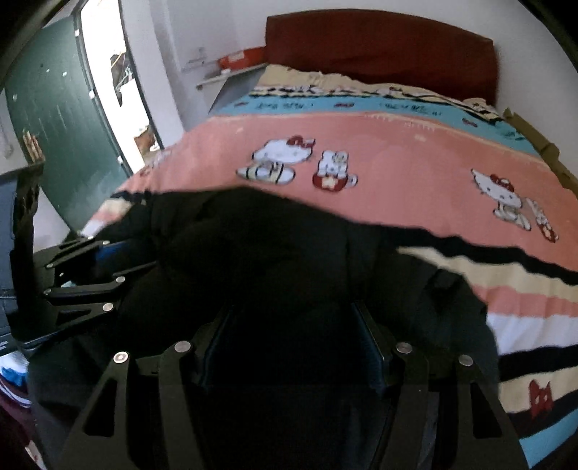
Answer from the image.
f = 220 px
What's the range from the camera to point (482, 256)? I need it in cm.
Around 24.6 centimeters
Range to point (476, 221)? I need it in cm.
Around 29.2 centimeters
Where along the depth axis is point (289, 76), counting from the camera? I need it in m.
Around 1.030 meters
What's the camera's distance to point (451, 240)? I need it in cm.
Around 27.5 centimeters
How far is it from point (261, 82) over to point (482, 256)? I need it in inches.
Around 55.1 inches
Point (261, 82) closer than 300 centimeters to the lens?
Yes
